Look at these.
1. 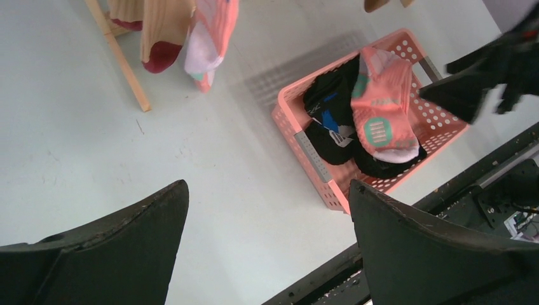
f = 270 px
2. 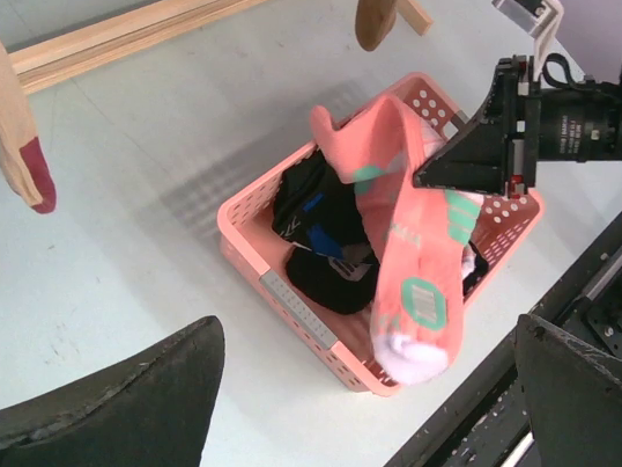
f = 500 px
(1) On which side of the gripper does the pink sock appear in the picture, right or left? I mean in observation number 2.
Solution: right
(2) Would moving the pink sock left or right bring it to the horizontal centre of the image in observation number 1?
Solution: left
